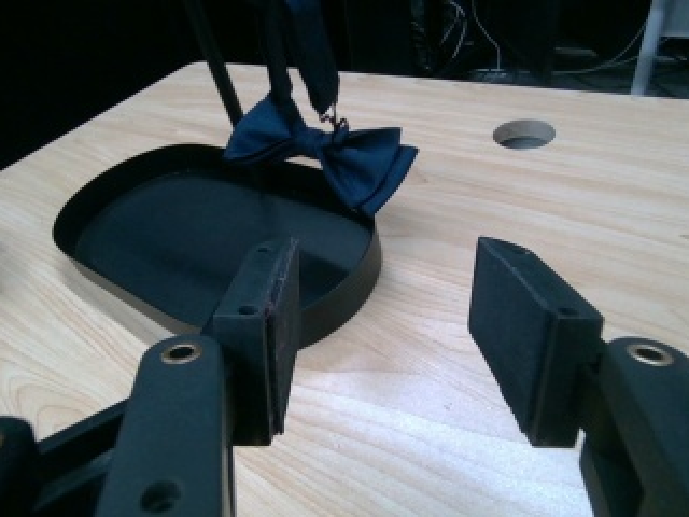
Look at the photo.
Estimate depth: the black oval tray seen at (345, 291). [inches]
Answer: 10.5 inches
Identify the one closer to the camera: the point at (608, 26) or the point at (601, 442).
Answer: the point at (601, 442)
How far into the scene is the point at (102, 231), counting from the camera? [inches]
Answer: 16.3 inches
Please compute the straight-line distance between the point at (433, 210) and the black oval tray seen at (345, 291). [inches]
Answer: 4.4 inches
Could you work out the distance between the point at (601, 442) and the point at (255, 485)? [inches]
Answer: 7.4 inches
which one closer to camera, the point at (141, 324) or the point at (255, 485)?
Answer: the point at (255, 485)
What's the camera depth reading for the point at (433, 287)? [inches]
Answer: 11.3 inches
